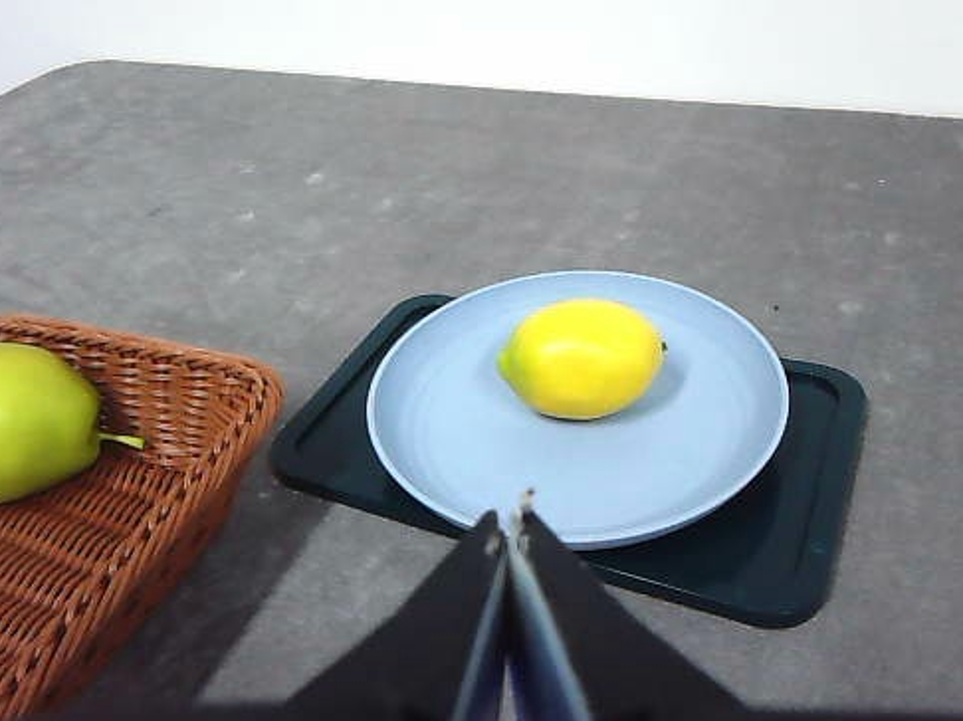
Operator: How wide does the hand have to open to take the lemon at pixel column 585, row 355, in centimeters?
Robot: Approx. 6.5 centimeters.
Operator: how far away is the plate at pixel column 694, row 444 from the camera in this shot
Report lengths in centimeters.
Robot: Approx. 41.6 centimeters.
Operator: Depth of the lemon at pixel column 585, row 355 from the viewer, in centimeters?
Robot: Approx. 40.5 centimeters.
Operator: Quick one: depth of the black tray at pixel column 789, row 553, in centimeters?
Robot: Approx. 36.7 centimeters.
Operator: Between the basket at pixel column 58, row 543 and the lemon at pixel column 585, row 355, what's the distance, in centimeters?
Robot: Approx. 25.4 centimeters.
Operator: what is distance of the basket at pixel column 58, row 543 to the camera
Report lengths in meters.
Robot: Approx. 0.408 meters.
